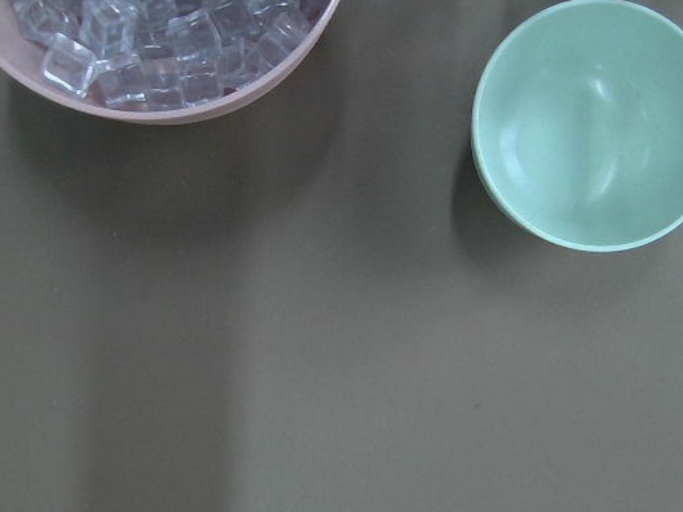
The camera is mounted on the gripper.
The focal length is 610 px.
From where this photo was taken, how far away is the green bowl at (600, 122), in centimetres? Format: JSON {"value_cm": 37.7}
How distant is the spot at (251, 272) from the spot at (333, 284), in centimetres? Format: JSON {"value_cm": 5.1}
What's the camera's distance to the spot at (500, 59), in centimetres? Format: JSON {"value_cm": 33.0}
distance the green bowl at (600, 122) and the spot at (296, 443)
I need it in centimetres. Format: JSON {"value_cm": 26.8}
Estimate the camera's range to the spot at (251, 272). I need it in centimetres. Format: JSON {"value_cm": 37.3}
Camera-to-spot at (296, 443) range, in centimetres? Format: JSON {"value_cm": 36.9}
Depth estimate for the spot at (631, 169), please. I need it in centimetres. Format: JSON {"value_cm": 37.1}
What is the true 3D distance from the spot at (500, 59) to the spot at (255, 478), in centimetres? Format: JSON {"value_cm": 27.7}
